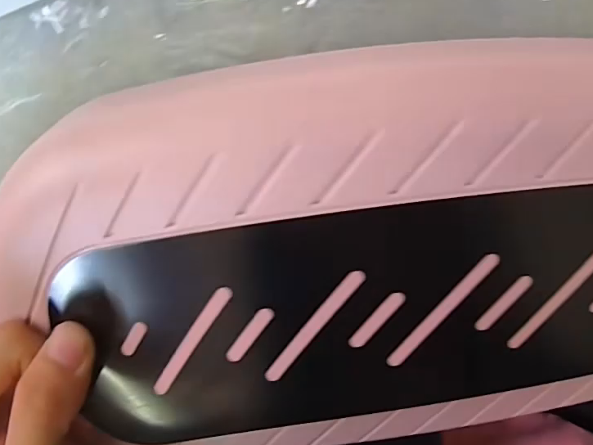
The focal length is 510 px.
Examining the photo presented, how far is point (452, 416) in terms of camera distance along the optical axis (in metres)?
0.17

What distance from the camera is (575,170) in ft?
0.40

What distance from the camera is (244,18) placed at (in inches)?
6.25

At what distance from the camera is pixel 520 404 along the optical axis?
0.17 m

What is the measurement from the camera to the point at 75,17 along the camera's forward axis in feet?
0.52

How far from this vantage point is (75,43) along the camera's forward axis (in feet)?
0.53

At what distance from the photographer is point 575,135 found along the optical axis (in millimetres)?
117

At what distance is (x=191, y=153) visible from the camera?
0.12 metres
